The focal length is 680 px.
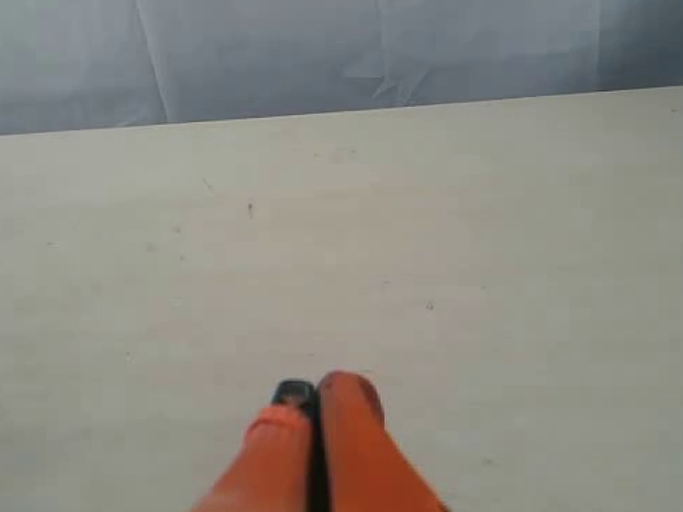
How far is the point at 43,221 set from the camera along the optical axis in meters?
0.542

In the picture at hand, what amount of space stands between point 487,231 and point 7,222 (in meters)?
0.375

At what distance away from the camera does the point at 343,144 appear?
61.5 centimetres

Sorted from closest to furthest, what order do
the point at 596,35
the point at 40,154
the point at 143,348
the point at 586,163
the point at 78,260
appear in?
the point at 143,348
the point at 78,260
the point at 586,163
the point at 40,154
the point at 596,35

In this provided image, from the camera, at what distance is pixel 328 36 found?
28.59 inches

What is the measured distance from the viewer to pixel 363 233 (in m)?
0.494

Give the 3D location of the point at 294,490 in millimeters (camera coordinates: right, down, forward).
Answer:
(-5, 27, 80)

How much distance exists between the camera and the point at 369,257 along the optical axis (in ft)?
1.538

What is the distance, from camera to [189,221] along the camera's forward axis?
1.725 ft

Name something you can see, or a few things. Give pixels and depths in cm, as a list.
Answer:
- pale curtain (325,18): 71.6 cm

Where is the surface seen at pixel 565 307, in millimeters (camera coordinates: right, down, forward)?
(133, 30, 412)

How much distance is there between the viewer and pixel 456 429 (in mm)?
342

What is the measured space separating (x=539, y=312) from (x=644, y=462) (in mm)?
110

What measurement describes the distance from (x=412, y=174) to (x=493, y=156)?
2.84 inches

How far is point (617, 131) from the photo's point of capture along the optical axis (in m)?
0.597

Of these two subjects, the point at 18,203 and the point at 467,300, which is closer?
the point at 467,300

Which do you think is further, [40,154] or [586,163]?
[40,154]

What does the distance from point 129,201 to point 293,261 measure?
6.78 inches
